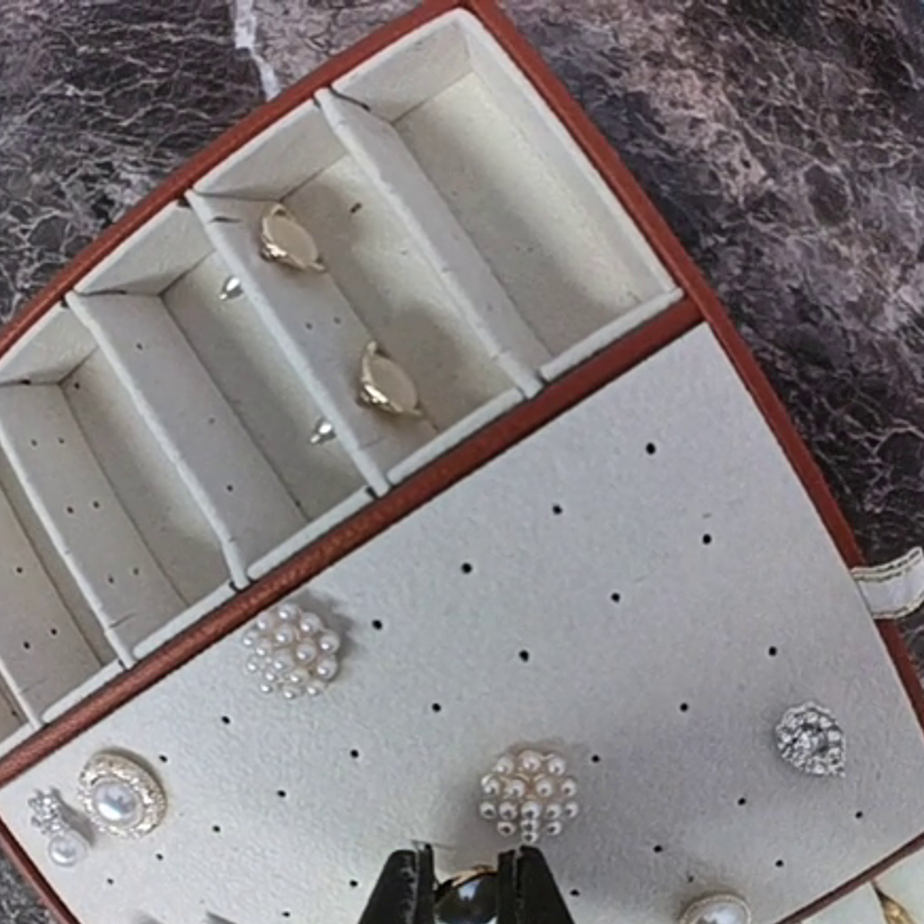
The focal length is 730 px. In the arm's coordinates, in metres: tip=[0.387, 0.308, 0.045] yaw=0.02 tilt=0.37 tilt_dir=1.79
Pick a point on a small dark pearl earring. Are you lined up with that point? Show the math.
Small dark pearl earring: at (467, 895)
Spot straight below the gripper: (464, 873)
Gap right in the picture: about 0.000 m
Gap up in the picture: about -0.003 m
Picture right, in the arm's axes = (cos(yaw), sin(yaw)) = (cos(0.02), sin(0.02)) = (1.000, 0.020)
Picture up, in the arm's axes = (-sin(yaw), cos(yaw)) = (-0.020, 1.000)
Move = gap right * picture right + gap up * picture up = 0.000 * (1.000, 0.020) + (-0.003) * (-0.020, 1.000) = (0.000, -0.003) m
Goal = tip + move = (0.387, 0.308) + (0.000, -0.003) = (0.387, 0.305) m
Length of the move = sqrt(0.000^2 + (-0.003)^2) = 0.003 m
Lined up (within 0.02 m)? 0.003 < 0.02, so yes
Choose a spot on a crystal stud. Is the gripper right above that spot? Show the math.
Crystal stud: at (810, 738)
Spot straight below the gripper: (464, 873)
Gap right in the picture: about 0.049 m
Gap up in the picture: about 0.019 m
Picture right, in the arm's axes = (cos(yaw), sin(yaw)) = (cos(0.02), sin(0.02)) = (1.000, 0.020)
Picture up, in the arm's axes = (-sin(yaw), cos(yaw)) = (-0.020, 1.000)
Move = gap right * picture right + gap up * picture up = 0.049 * (1.000, 0.020) + 0.019 * (-0.020, 1.000) = (0.049, 0.020) m
Goal = tip + move = (0.387, 0.308) + (0.049, 0.020) = (0.436, 0.328) m
Length of the move = sqrt(0.049^2 + 0.020^2) = 0.053 m
Lined up (within 0.02 m)? 0.053 >= 0.02, so no
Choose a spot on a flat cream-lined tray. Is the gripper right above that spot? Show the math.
Flat cream-lined tray: at (651, 530)
Spot straight below the gripper: (464, 873)
Gap right in the picture: about 0.024 m
Gap up in the picture: about 0.050 m
Picture right, in the arm's axes = (cos(yaw), sin(yaw)) = (cos(0.02), sin(0.02)) = (1.000, 0.020)
Picture up, in the arm's axes = (-sin(yaw), cos(yaw)) = (-0.020, 1.000)
Move = gap right * picture right + gap up * picture up = 0.024 * (1.000, 0.020) + 0.050 * (-0.020, 1.000) = (0.023, 0.050) m
Goal = tip + move = (0.387, 0.308) + (0.023, 0.050) = (0.410, 0.358) m
Length of the move = sqrt(0.023^2 + 0.050^2) = 0.055 m
Lined up (within 0.02 m)? 0.055 >= 0.02, so no
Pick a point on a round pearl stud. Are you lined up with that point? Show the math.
Round pearl stud: at (715, 920)
Spot straight below the gripper: (464, 873)
Gap right in the picture: about 0.038 m
Gap up in the picture: about -0.012 m
Picture right, in the arm's axes = (cos(yaw), sin(yaw)) = (cos(0.02), sin(0.02)) = (1.000, 0.020)
Picture up, in the arm's axes = (-sin(yaw), cos(yaw)) = (-0.020, 1.000)
Move = gap right * picture right + gap up * picture up = 0.038 * (1.000, 0.020) + (-0.012) * (-0.020, 1.000) = (0.038, -0.011) m
Goal = tip + move = (0.387, 0.308) + (0.038, -0.011) = (0.425, 0.297) m
Length of the move = sqrt(0.038^2 + (-0.011)^2) = 0.040 m
Lined up (within 0.02 m)? 0.040 >= 0.02, so no
